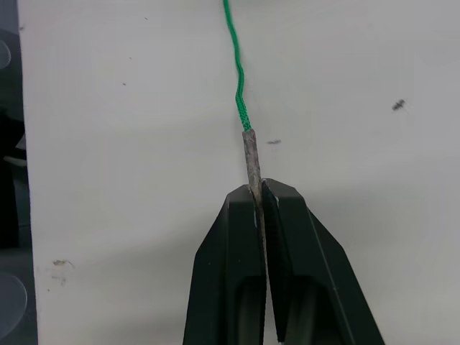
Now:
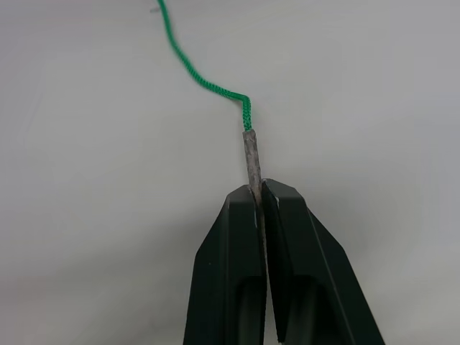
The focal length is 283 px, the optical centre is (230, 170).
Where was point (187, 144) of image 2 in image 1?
hidden
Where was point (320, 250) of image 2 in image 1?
on the gripper
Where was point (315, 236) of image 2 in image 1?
on the gripper
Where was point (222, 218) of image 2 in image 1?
on the gripper
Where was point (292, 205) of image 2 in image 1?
on the gripper
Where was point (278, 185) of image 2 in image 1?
on the gripper
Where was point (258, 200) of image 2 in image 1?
on the gripper
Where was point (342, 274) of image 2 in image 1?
on the gripper
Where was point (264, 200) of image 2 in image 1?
on the gripper
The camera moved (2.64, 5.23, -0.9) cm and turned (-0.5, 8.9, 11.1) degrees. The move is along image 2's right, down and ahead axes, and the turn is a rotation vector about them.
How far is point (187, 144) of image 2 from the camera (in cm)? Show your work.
Same point in image 1: hidden, so can't triangulate
Depth by eye ~ 11.1 cm
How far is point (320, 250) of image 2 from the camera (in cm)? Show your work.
Same point in image 1: it moves with the camera, so can't triangulate
Depth by eye ~ 6.5 cm
